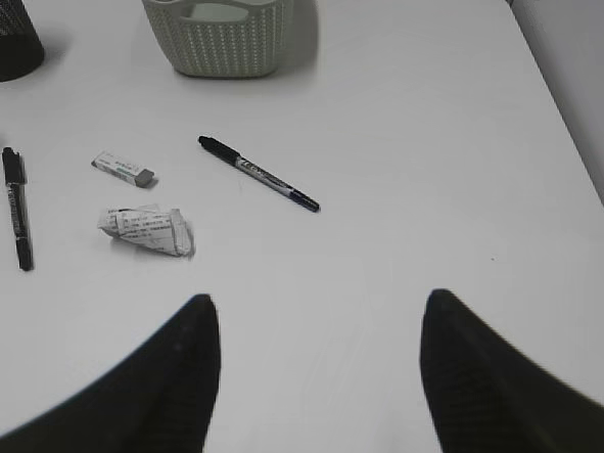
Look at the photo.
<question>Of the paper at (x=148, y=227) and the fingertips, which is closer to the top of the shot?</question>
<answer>the paper at (x=148, y=227)</answer>
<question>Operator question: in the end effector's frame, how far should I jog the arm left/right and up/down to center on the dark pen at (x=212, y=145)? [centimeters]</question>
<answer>9.9 centimeters to the left, then 5.3 centimeters down</answer>
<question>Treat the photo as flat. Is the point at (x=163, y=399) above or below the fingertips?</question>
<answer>below</answer>
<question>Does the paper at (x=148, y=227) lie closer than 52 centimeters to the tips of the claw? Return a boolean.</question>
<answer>true</answer>
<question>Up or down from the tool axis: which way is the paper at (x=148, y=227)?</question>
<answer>down</answer>
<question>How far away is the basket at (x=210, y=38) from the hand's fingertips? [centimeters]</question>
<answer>around 43.7 centimeters</answer>
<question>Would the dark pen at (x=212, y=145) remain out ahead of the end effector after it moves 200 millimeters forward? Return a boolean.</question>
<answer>true</answer>
